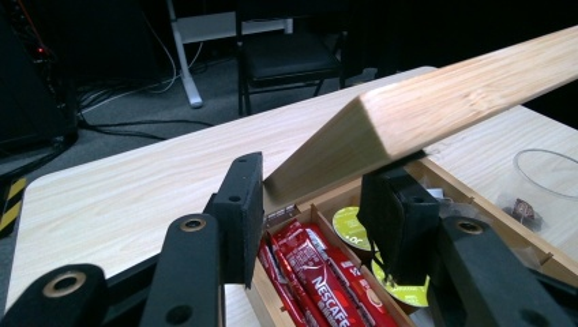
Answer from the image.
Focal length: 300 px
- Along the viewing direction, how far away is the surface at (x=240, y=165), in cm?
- The estimated depth of the surface at (x=240, y=165) from the camera is 9.7 cm.
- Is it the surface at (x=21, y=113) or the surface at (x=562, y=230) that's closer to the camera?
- Comparing how far the surface at (x=21, y=113) and the surface at (x=562, y=230) are from the camera, the nearer is the surface at (x=562, y=230).
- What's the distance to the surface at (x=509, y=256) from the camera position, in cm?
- The camera is separated from the surface at (x=509, y=256) by 6.0 cm.
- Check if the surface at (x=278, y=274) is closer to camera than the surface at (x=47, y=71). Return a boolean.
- true
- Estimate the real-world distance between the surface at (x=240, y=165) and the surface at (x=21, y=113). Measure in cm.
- The direct distance between the surface at (x=240, y=165) and the surface at (x=21, y=113) works out to 165.0 cm.
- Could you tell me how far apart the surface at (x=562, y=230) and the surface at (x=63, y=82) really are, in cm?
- The real-world distance between the surface at (x=562, y=230) and the surface at (x=63, y=82) is approximately 214.9 cm.
